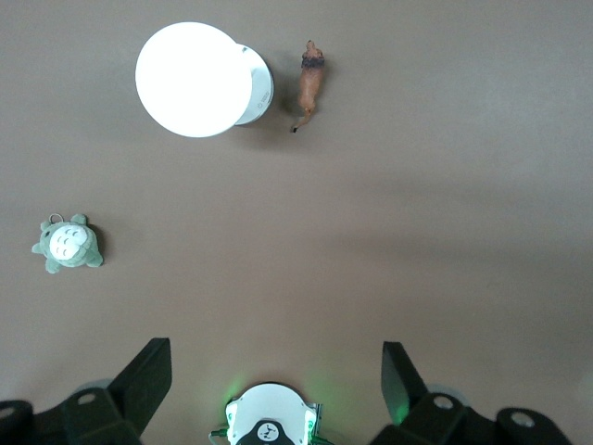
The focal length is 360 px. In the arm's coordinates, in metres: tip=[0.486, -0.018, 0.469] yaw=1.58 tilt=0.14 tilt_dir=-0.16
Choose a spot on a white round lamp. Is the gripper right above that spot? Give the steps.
White round lamp: at (202, 83)
Going straight down, the gripper lands at: (299, 201)
Offset right in the image ≈ -0.091 m
Offset up in the image ≈ 0.161 m
Image right, in the arm's axes = (cos(yaw), sin(yaw)) = (cos(1.58), sin(1.58)) = (-0.009, 1.000)
Image up, in the arm's axes = (-sin(yaw), cos(yaw)) = (-1.000, -0.009)
Move = offset right · image right + offset up · image up = -0.091 · (-0.009, 1.000) + 0.161 · (-1.000, -0.009) = (-0.160, -0.092) m
New position = tip + move = (0.486, -0.018) + (-0.160, -0.092) = (0.326, -0.110) m
Distance to move = √((-0.160)² + (-0.092)²) = 0.185 m
Lined up (within 0.02 m)? 0.185 ≥ 0.02, so no
